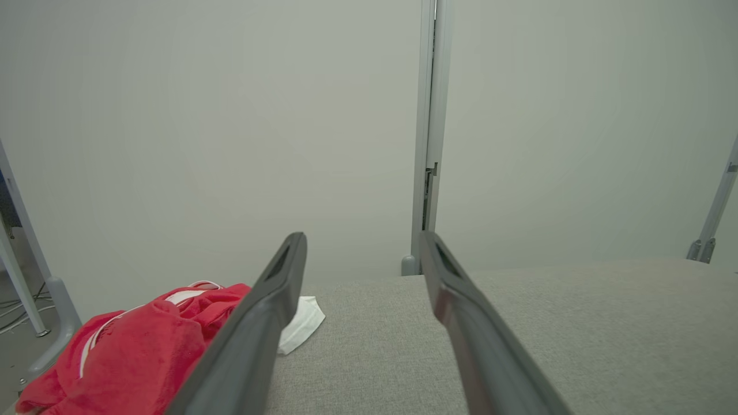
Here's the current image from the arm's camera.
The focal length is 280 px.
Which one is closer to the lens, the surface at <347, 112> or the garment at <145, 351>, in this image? The garment at <145, 351> is closer.
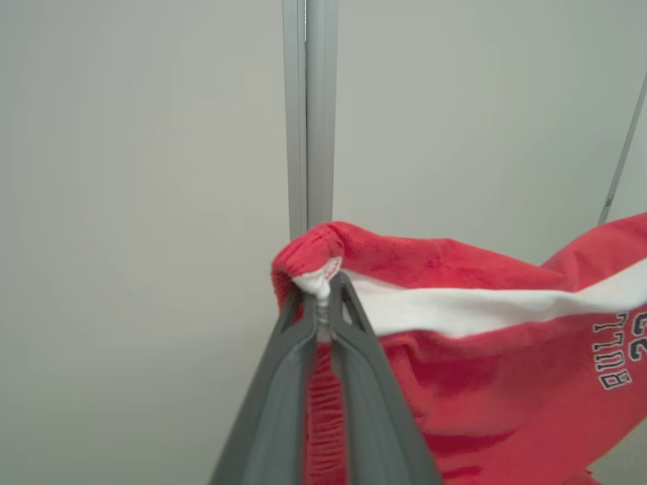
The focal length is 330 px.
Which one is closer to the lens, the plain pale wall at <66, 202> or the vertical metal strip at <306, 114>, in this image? The plain pale wall is closer.
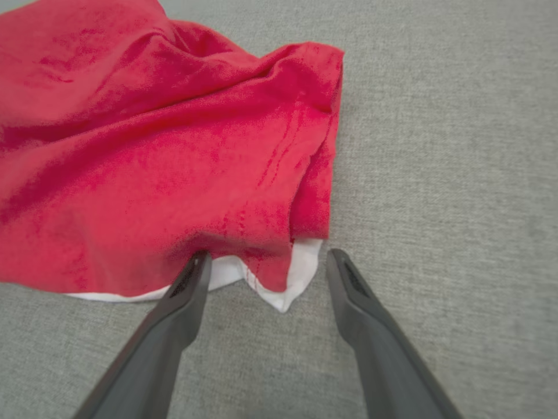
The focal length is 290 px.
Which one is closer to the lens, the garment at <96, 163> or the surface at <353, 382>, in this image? The surface at <353, 382> is closer.
